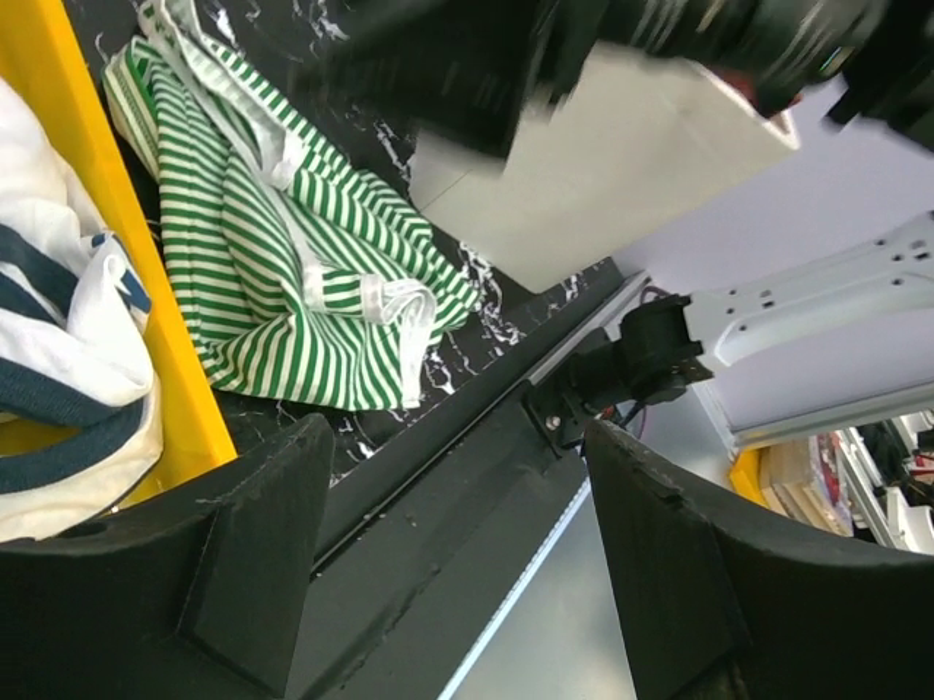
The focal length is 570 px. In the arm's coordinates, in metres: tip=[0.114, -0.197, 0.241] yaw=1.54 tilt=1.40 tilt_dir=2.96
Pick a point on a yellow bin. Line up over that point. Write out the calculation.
Yellow bin: at (40, 54)
Going straight down, the gripper lands at: (171, 538)
Error right in the image ≈ -0.137 m
Error up in the image ≈ 0.231 m
Image right, in the arm's axes = (cos(yaw), sin(yaw)) = (cos(1.54), sin(1.54)) = (0.031, 1.000)
Image up, in the arm's axes = (-sin(yaw), cos(yaw)) = (-1.000, 0.031)
Move = error right × image right + error up × image up = -0.137 × (0.031, 1.000) + 0.231 × (-1.000, 0.031) = (-0.235, -0.130) m
Goal = tip + move = (0.114, -0.197) + (-0.235, -0.130) = (-0.121, -0.327) m
Length of the move = √((-0.235)² + (-0.130)²) = 0.269 m
Lined up before moving (within 0.02 m)? 0.269 ≥ 0.02, so no
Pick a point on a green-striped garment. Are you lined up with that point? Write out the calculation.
Green-striped garment: at (315, 290)
Going straight down, the gripper lands at: (171, 538)
Error right in the image ≈ 0.025 m
Error up in the image ≈ 0.135 m
Image right, in the arm's axes = (cos(yaw), sin(yaw)) = (cos(1.54), sin(1.54)) = (0.031, 1.000)
Image up, in the arm's axes = (-sin(yaw), cos(yaw)) = (-1.000, 0.031)
Move = error right × image right + error up × image up = 0.025 × (0.031, 1.000) + 0.135 × (-1.000, 0.031) = (-0.134, 0.029) m
Goal = tip + move = (0.114, -0.197) + (-0.134, 0.029) = (-0.020, -0.168) m
Length of the move = √((-0.134)² + 0.029²) = 0.137 m
Lined up (within 0.02 m)? 0.137 ≥ 0.02, so no
